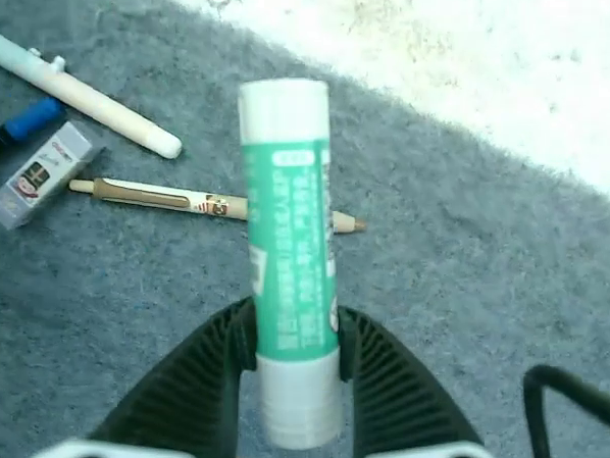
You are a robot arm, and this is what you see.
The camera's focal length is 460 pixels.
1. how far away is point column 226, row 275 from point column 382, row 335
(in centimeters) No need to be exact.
15 centimeters
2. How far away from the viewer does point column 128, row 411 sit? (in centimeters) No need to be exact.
8 centimeters
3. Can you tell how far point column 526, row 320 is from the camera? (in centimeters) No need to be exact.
25 centimeters
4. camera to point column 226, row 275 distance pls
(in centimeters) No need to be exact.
25 centimeters
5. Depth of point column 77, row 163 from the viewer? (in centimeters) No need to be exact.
22 centimeters
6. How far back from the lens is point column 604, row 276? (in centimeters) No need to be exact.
25 centimeters
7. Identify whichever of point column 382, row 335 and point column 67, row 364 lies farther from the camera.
point column 67, row 364
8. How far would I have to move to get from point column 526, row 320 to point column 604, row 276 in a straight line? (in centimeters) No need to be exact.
5 centimeters
